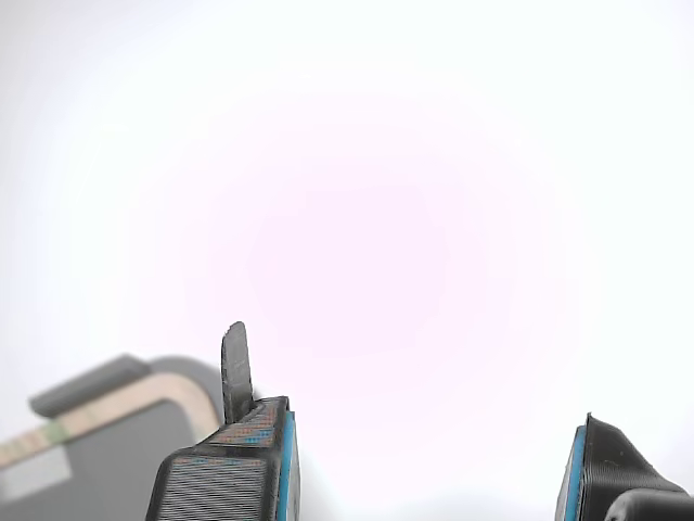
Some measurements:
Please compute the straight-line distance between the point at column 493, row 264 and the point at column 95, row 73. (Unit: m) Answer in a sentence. Measured in 3D, the distance from the point at column 493, row 264 to the point at column 95, row 73 is 0.265 m.
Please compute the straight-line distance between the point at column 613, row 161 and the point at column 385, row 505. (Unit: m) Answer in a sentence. Measured in 3D, the distance from the point at column 613, row 161 to the point at column 385, row 505 is 0.204 m.
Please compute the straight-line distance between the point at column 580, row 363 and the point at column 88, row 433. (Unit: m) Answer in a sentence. Measured in 3D, the distance from the point at column 580, row 363 to the point at column 88, row 433 is 0.230 m.
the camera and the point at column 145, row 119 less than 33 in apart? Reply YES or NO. YES
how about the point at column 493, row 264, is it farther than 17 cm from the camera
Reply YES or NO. YES
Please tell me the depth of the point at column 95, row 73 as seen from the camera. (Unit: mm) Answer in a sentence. The camera is separated from the point at column 95, row 73 by 420 mm.
